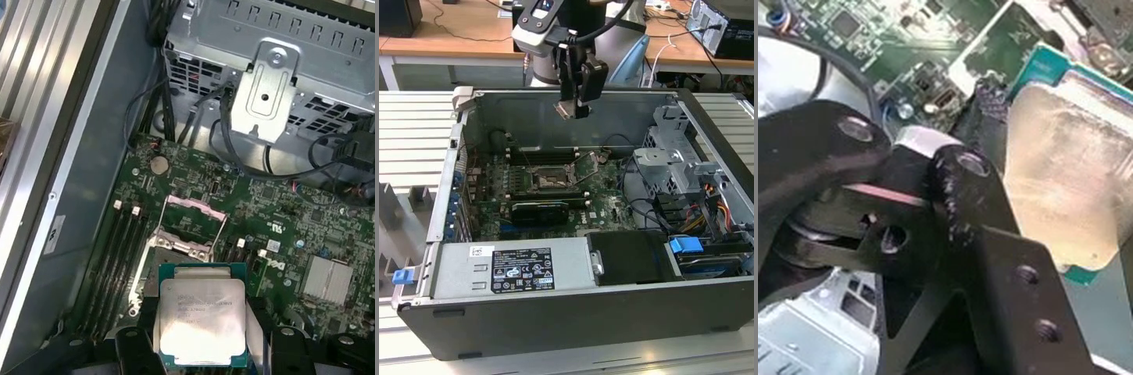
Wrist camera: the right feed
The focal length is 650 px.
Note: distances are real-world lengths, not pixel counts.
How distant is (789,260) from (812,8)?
0.249m

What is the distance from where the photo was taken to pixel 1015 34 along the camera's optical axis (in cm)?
32.0

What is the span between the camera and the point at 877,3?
0.322 metres

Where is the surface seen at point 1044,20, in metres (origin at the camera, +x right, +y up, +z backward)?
(0.047, 0.078, -0.301)

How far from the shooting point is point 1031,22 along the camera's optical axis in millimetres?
315

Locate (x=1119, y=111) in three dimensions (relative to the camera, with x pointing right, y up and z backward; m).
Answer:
(0.038, 0.017, -0.137)

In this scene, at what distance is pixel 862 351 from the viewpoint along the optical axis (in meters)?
0.343

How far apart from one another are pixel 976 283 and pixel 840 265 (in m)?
0.030

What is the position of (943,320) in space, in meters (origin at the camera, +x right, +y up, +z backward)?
(0.000, -0.019, -0.092)

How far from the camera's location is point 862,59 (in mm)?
339

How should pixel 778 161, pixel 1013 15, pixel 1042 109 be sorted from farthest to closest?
1. pixel 1013 15
2. pixel 1042 109
3. pixel 778 161

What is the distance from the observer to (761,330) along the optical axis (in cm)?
33.9

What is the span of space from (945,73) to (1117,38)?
89 mm

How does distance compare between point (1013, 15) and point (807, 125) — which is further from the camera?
point (1013, 15)

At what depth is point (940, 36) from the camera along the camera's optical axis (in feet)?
1.071

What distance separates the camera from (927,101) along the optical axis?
341 mm

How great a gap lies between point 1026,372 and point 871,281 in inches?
11.82

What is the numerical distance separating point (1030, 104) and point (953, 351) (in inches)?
2.81

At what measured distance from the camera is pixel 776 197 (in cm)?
8.7

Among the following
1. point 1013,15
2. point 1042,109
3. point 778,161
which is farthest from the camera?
point 1013,15
